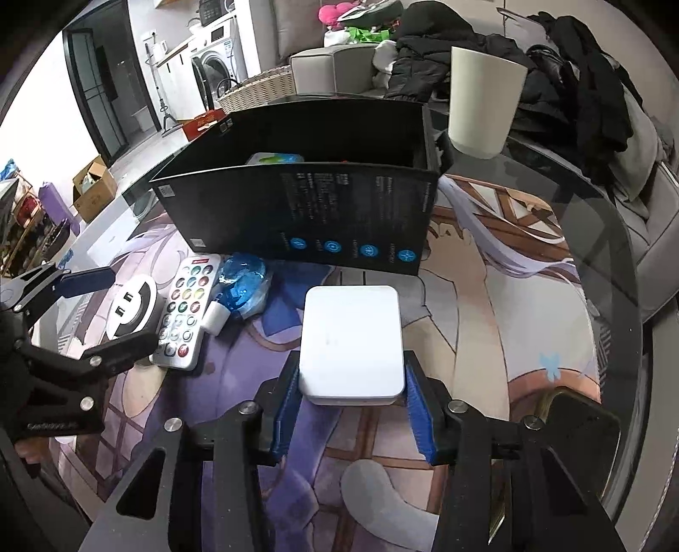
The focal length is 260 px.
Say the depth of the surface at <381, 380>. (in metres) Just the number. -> 0.103
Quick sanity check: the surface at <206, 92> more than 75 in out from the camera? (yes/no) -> No
